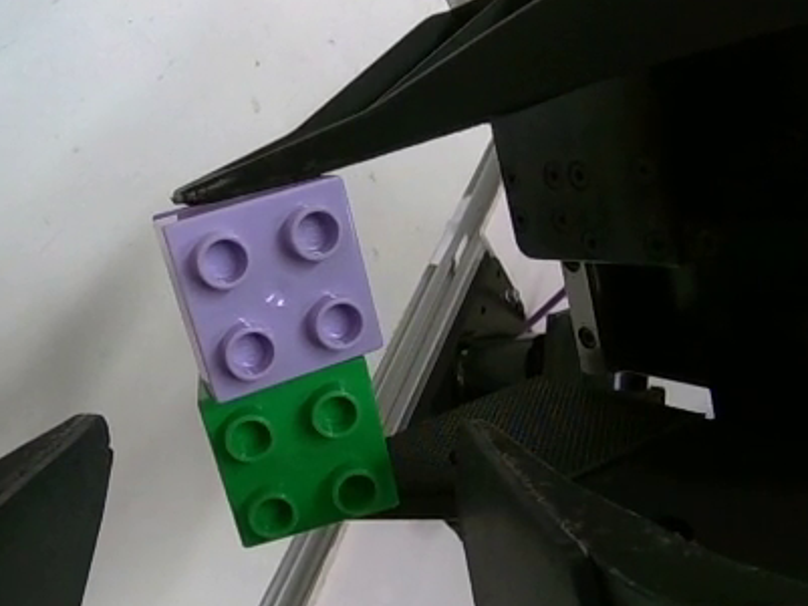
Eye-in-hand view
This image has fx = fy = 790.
The lilac brick at <266, 268> lies ahead of the gripper tips, along the gripper axis, by 1.5 centimetres.
The side offset from the fingertips to the green brick at <297, 445> works out to 0.3 centimetres to the right.
